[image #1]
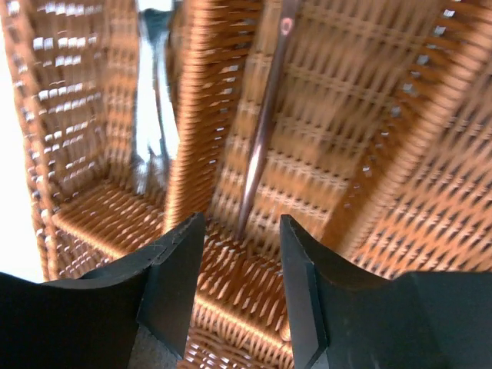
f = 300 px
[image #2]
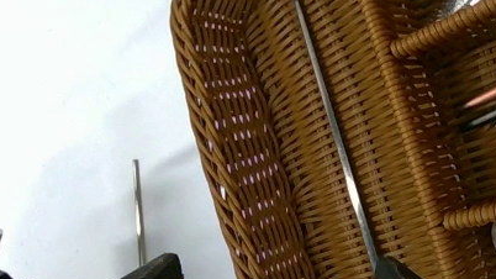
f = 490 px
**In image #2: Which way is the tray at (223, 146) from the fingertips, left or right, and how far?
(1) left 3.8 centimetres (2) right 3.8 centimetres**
(1)

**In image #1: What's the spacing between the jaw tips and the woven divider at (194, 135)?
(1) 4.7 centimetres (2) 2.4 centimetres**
(1)

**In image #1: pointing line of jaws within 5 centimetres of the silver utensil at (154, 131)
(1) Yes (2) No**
(2)

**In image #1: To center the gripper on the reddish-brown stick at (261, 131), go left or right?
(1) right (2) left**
(1)

